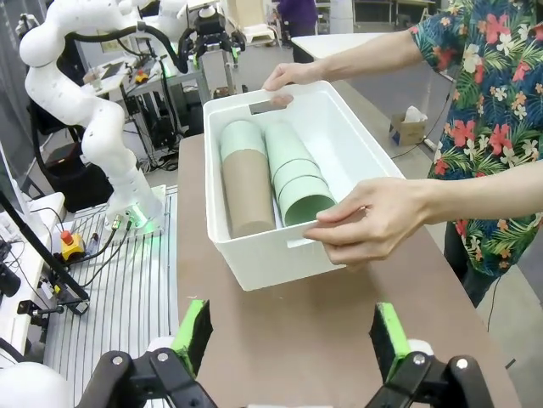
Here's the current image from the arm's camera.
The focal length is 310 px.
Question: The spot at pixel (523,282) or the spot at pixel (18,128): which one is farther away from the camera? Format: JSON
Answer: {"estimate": "spot at pixel (18,128)"}

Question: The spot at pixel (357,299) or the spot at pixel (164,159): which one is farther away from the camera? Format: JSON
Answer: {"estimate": "spot at pixel (164,159)"}

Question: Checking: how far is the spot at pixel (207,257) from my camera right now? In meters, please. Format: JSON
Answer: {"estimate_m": 0.690}

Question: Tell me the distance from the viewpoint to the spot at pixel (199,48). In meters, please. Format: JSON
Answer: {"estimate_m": 0.645}

